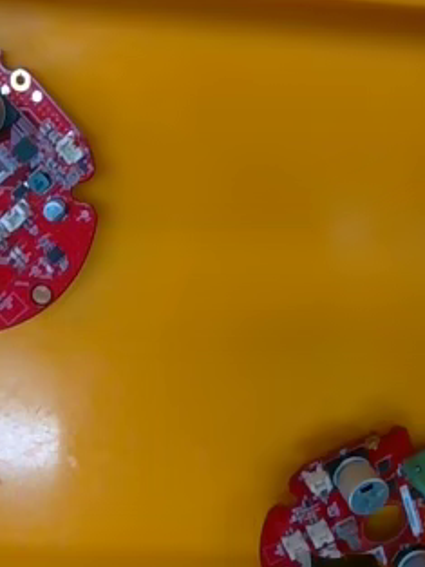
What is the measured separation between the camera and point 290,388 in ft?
0.914

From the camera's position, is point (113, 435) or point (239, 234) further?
point (113, 435)

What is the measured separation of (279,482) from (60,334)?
4.37 inches

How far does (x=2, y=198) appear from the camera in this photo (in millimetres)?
221

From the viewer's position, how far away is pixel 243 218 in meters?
0.246

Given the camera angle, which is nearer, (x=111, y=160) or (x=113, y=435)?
(x=111, y=160)

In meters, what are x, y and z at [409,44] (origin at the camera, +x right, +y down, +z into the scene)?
(0.063, -0.076, 0.228)

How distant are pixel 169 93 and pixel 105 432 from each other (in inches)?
5.21

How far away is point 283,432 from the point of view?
11.29 inches

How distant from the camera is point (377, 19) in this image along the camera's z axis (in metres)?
0.223

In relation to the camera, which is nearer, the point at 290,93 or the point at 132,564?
the point at 290,93

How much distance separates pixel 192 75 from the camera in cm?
22.4

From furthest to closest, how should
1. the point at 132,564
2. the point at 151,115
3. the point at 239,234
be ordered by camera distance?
the point at 132,564, the point at 239,234, the point at 151,115

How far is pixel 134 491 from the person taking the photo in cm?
29.1

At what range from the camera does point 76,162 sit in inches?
8.55

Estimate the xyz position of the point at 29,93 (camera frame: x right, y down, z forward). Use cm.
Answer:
(-5.6, -5.9, 21.3)

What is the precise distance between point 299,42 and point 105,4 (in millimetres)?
62

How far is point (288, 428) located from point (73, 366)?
0.088 m

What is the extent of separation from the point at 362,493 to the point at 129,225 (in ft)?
0.434

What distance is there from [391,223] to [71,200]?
0.112m

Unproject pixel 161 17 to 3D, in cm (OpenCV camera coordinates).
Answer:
(-1.6, -8.2, 21.5)

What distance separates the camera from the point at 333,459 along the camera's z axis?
0.928ft

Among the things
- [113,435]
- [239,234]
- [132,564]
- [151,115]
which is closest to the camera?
[151,115]
